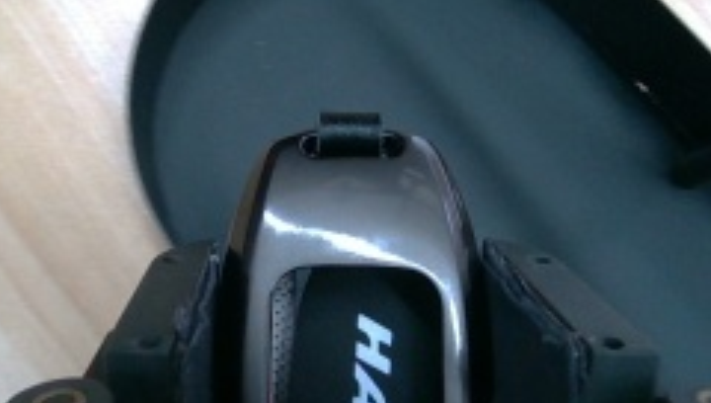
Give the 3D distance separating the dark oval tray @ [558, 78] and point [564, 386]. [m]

about 0.169 m

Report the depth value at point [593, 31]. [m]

about 0.225 m

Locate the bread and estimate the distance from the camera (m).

not found

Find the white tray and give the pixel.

no white tray in view

